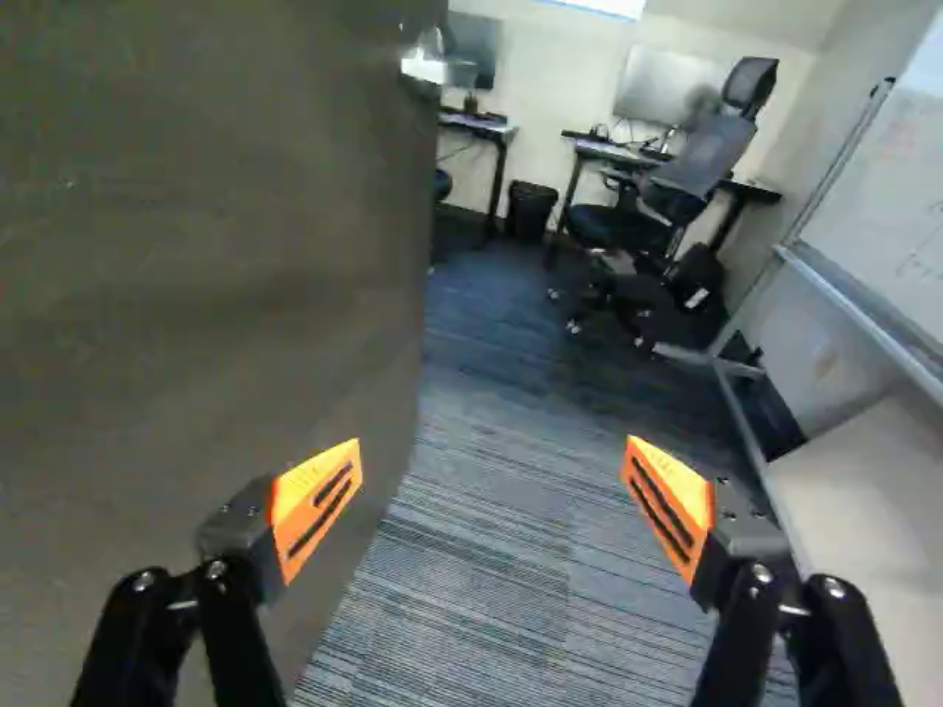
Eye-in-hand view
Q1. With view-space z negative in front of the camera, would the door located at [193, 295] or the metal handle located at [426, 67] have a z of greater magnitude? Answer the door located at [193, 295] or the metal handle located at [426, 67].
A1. The metal handle.

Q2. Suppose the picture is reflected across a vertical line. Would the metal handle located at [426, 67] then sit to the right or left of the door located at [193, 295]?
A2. Left.

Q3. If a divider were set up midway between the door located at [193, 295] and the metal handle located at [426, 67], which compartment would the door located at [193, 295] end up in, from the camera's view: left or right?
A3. Left.

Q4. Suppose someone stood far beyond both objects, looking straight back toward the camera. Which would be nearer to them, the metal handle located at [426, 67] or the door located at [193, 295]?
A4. The metal handle.

